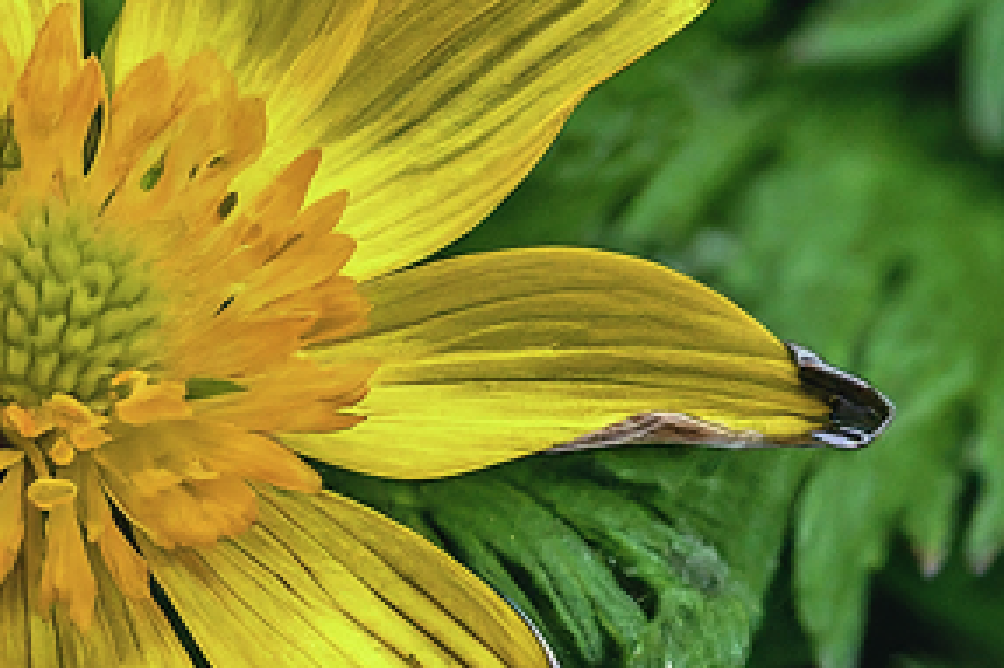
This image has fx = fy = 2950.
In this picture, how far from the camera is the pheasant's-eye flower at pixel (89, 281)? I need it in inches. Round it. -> ~3 inches
